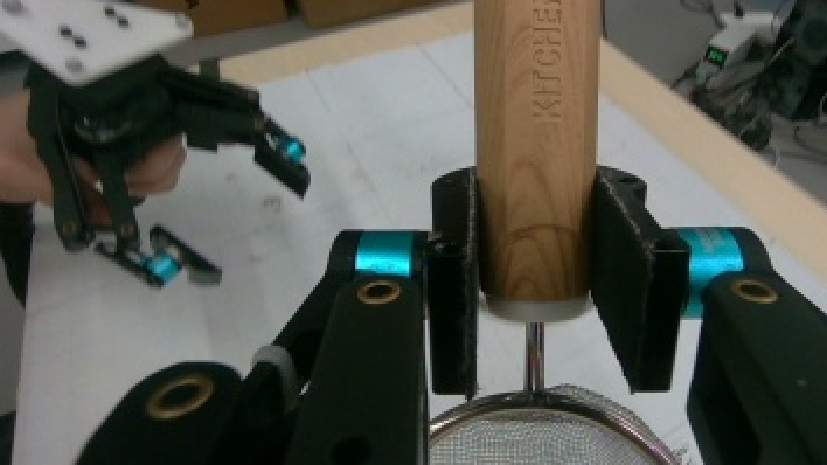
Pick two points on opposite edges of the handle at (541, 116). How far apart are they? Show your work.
Actual size ~ 2.2 cm
Edges: (477, 116), (594, 116)
Size in pixels = 594 - 477 = 117 px
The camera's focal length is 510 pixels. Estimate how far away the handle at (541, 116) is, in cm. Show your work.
Distance = focal length * actual size / size in pixels = 510 * 2.2 / 117 = 9.6 cm
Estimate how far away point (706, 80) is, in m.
1.66
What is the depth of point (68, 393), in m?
0.30
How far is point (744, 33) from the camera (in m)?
1.69
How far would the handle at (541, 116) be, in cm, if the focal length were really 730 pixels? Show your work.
Distance = focal length * actual size / size in pixels = 730 * 2.2 / 117 = 13.7 cm
